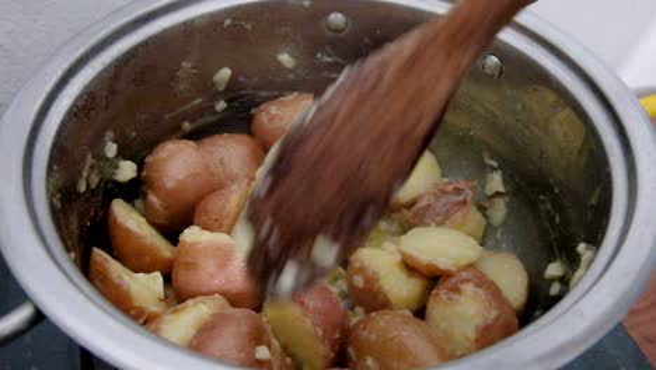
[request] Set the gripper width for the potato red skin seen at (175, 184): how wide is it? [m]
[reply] Around 0.044 m, I'd say.
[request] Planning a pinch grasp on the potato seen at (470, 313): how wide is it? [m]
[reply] The potato seen at (470, 313): about 0.040 m.
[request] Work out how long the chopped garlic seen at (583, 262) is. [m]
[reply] Looks like 0.021 m.
